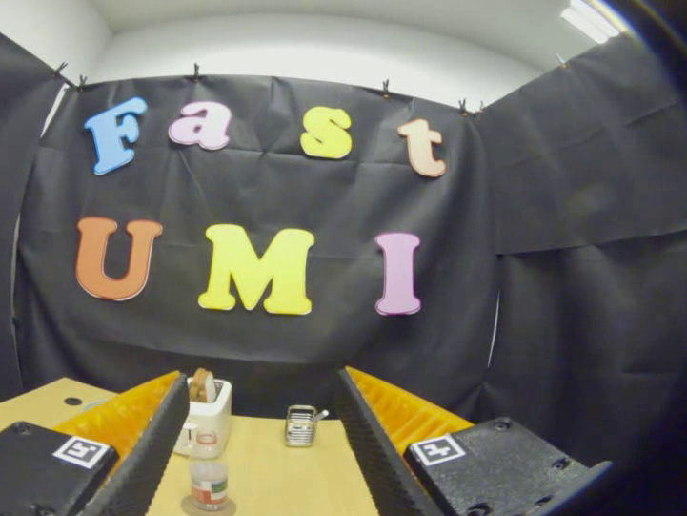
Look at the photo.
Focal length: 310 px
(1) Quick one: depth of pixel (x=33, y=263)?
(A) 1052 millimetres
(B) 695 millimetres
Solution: (B) 695 millimetres
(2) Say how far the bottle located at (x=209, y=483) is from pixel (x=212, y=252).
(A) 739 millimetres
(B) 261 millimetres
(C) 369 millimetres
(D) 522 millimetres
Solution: (A) 739 millimetres
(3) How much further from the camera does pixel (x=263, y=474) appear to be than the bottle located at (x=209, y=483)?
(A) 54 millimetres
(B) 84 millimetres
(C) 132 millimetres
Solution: (C) 132 millimetres
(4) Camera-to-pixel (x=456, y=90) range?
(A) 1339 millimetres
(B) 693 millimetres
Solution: (A) 1339 millimetres
